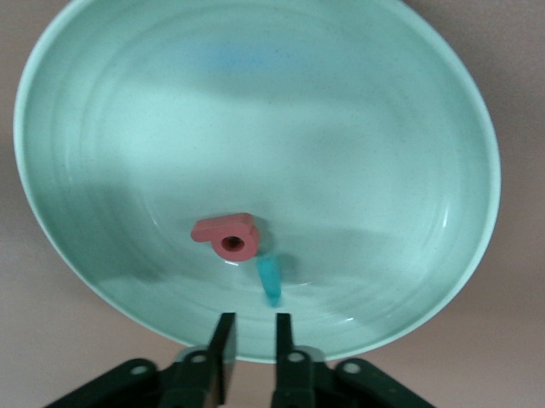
Q: Can you estimate how far the green plate at column 358, row 127 is from the surface at column 447, row 309? (in m) Return JSON.
A: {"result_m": 0.130}
Q: Where along the depth axis is the surface at column 301, row 219, counting from the camera? (in m) Return JSON.
A: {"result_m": 0.165}
Q: Camera distance of the surface at column 79, row 65? (in m) Return JSON.
A: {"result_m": 0.119}
Q: Compute the depth of the green plate at column 358, row 127 in camera coordinates. (in m) Return JSON.
A: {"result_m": 0.134}
Q: Tell me the distance from the camera to the surface at column 284, row 298. (in m) Return JSON.
A: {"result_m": 0.196}
Q: Work out how far the surface at column 447, row 309 is from the camera's viewpoint. (in m) Return JSON.
A: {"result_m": 0.195}
